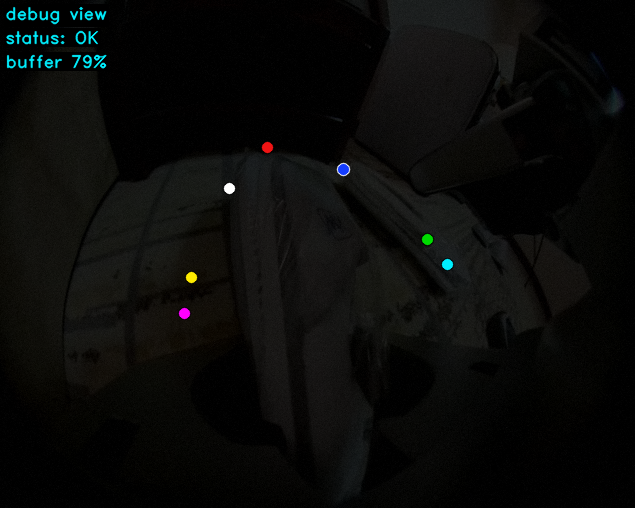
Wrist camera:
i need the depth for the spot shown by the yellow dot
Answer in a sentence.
The spot shown by the yellow dot lies at roughly 13.2 centimeters from the camera.

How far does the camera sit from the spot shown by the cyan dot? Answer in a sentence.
The camera sees the spot shown by the cyan dot at a depth of 19.0 centimeters.

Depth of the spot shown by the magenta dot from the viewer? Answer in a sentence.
From where the picture was taken, the spot shown by the magenta dot is about 11.0 centimeters away.

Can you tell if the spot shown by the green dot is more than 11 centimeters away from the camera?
yes

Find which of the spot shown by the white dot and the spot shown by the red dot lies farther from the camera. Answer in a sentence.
Checking the spot shown by the white dot against the spot shown by the red dot, the farther from the camera turns out to be the spot shown by the red dot.

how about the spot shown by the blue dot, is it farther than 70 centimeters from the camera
no

